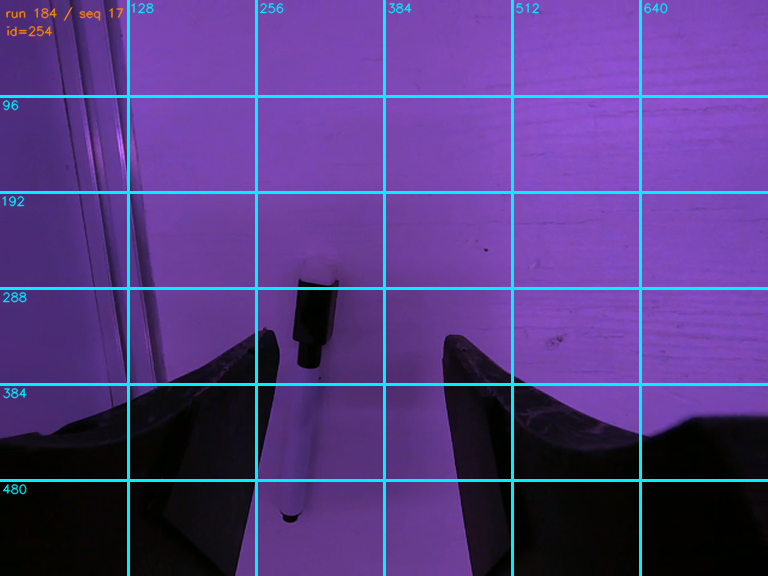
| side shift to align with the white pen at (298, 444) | 25 mm to the left |
